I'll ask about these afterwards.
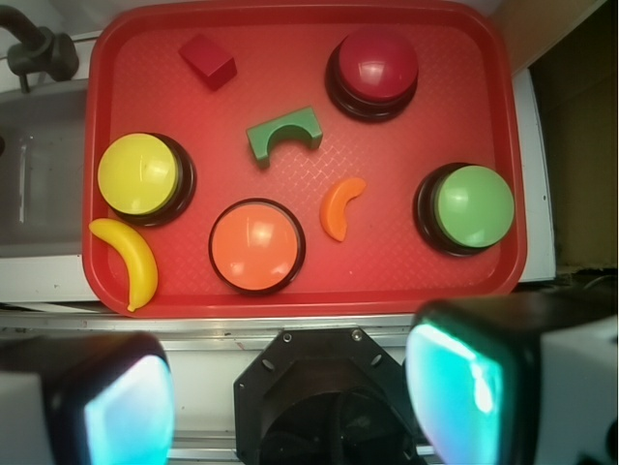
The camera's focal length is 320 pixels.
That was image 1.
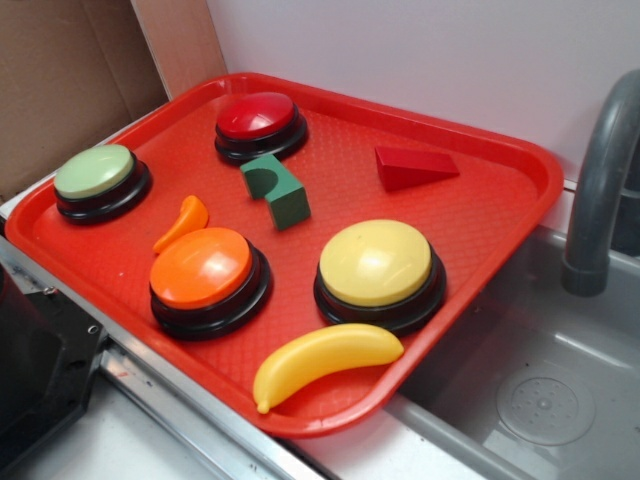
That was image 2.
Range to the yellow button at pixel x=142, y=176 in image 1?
28.2 cm
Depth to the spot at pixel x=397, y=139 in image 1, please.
31.6 cm
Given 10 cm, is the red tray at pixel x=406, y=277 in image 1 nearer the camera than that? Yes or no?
no
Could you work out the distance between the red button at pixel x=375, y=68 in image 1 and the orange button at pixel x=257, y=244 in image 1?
19.2 cm
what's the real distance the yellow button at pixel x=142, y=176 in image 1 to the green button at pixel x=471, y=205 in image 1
29.4 cm
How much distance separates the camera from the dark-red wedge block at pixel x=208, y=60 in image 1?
30.9 cm
